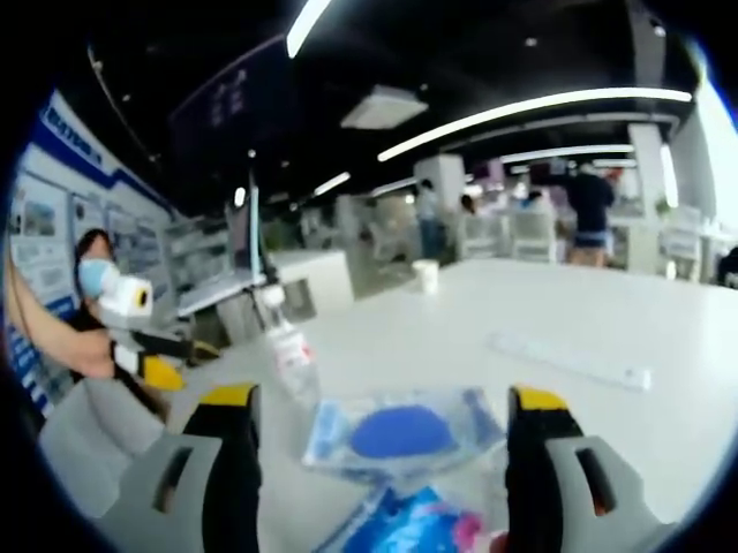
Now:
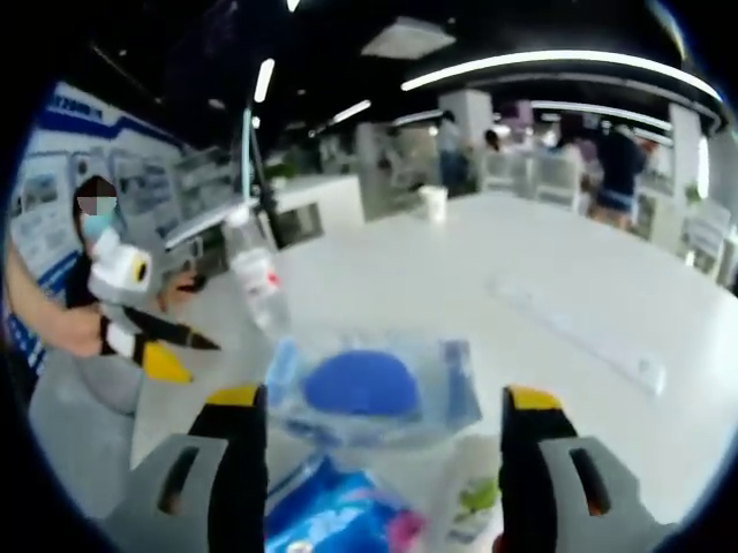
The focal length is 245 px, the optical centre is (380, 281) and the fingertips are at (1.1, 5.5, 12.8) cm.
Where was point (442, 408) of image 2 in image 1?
[472, 437]
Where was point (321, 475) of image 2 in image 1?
[385, 504]
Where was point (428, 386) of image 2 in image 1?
[457, 424]
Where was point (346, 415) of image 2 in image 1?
[393, 457]
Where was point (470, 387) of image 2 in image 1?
[491, 418]
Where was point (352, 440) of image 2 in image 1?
[405, 474]
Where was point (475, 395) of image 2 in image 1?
[496, 423]
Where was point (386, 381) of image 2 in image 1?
[421, 427]
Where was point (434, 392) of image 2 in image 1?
[462, 427]
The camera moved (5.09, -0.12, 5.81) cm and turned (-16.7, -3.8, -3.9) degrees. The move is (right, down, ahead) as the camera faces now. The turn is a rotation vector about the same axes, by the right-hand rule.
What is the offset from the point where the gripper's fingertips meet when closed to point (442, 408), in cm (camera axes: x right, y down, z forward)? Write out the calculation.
Same point in image 1: (472, 437)
Lens distortion: too large to triangulate
Depth ≈ 18.3 cm
Right of the camera ≈ 5.2 cm
Down from the camera ≈ 10.8 cm
From the fingertips = (right, down, depth) - fingertips = (5.2, 10.8, 18.3) - (1.1, 5.5, 12.8) = (4.1, 5.3, 5.5) cm
Between the fingers? no
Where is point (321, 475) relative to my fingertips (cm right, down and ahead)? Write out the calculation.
Same point in image 1: (385, 504)
Lens distortion: too large to triangulate
Depth ≈ 14.5 cm
Right of the camera ≈ -4.7 cm
Down from the camera ≈ 15.5 cm
From the fingertips = (right, down, depth) - fingertips = (-4.7, 15.5, 14.5) - (1.1, 5.5, 12.8) = (-5.8, 10.0, 1.7) cm
Between the fingers? no
